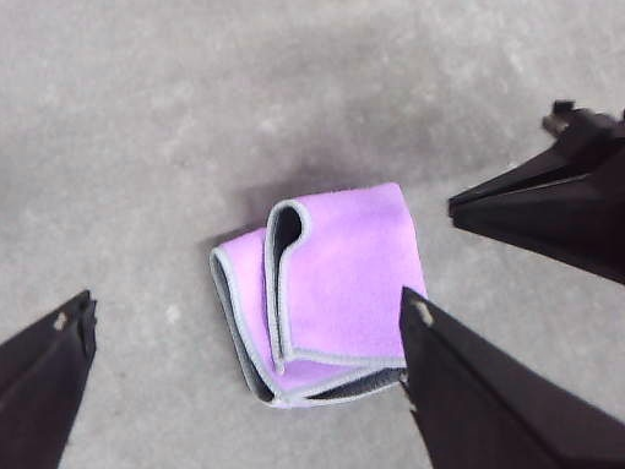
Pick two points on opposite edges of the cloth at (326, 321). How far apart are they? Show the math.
Actual size ≈ 12.8 cm
Opposite edges: (302, 198), (343, 401)
Size in the image = √((343 − 302)² + (401 − 198)²) = 207 px
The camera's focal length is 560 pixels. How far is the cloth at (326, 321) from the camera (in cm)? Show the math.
Distance = focal length × actual size / size in the image = 560 × 12.8 / 207 = 34.6 cm
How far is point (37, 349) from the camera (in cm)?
9.6
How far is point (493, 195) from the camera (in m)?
0.252
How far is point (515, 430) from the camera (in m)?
0.078
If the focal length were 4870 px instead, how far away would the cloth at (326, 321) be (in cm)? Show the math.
Distance = focal length × actual size / size in the image = 4870 × 12.8 / 207 = 301.1 cm
